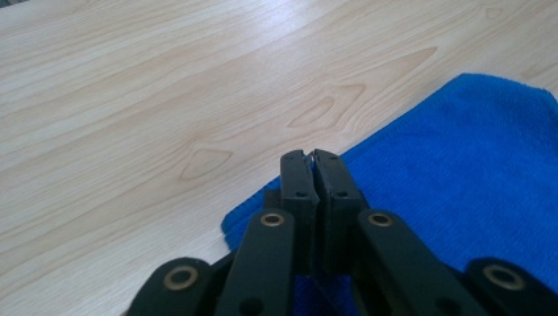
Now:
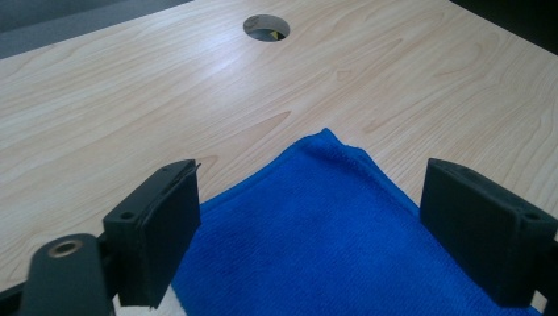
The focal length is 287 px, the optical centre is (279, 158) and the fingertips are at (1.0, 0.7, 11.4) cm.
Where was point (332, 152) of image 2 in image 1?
[505, 89]
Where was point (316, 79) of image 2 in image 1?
[463, 15]
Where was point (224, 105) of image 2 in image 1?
[363, 35]
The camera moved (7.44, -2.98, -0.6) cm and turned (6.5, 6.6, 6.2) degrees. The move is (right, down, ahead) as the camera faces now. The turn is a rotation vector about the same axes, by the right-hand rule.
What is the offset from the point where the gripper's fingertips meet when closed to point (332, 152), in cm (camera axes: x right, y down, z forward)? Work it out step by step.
In image 1: (505, 89)
Lens distortion: small
Corrected for the turn = (505, 89) rotated by (-6.5, -6.6, -6.2) degrees = (445, 107)
Shift in x = 445 - 332 = 113 px
Pixels from centre = 445 - 279 = 166 px
Depth = (focal length · move right - pixels from centre · move ahead) / shift = (287 · 7.44 - 166 · (-0.6)) / 113 = (2135.28 - (-99.6)) / 113 = 2234.88 / 113 = 19.8 cm
Right of the camera = (x - centre x) · depth / focal length = (332 - 279) · 19.8 / 287 = 3.7 cm
Down from the camera = (y - centre y) · depth / focal length = (152 - 158) · 19.8 / 287 = -0.4 cm
Offset = (right, down, depth) - fingertips = (3.7, -0.4, 19.8) - (1.0, 0.7, 11.4) = (2.7, -1.1, 8.4) cm
If I closed now, would that point be between the fingertips? no
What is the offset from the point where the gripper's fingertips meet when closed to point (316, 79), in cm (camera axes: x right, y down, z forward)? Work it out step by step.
In image 1: (463, 15)
Lens distortion: small
Corrected for the turn = (463, 15) rotated by (-6.5, -6.6, -6.2) degrees = (399, 46)
Shift in x = 399 - 316 = 83 px
Pixels from centre = 399 - 279 = 120 px
Depth = (focal length · move right - pixels from centre · move ahead) / shift = (287 · 7.44 - 120 · (-0.6)) / 83 = (2135.28 - (-72)) / 83 = 2207.28 / 83 = 26.6 cm
Right of the camera = (x - centre x) · depth / focal length = (316 - 279) · 26.6 / 287 = 3.4 cm
Down from the camera = (y - centre y) · depth / focal length = (79 - 158) · 26.6 / 287 = -7.3 cm
Offset = (right, down, depth) - fingertips = (3.4, -7.3, 26.6) - (1.0, 0.7, 11.4) = (2.4, -8.0, 15.2) cm
If I closed now, would that point be between the fingertips? no
